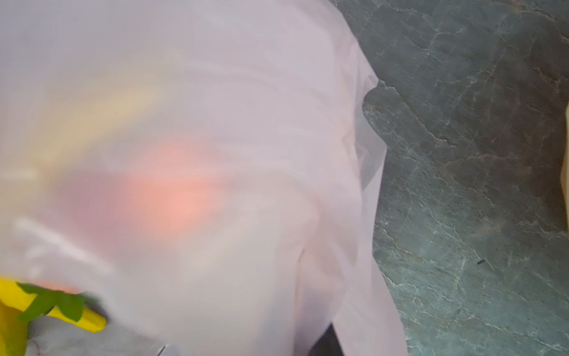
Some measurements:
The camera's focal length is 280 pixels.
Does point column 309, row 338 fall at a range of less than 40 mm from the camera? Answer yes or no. No.
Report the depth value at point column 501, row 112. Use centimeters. Approx. 18.6 cm.
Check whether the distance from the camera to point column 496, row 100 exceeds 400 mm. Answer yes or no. No.
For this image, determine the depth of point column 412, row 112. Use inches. Approx. 7.4 in.
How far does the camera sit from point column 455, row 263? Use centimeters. Approx. 20.2 cm.
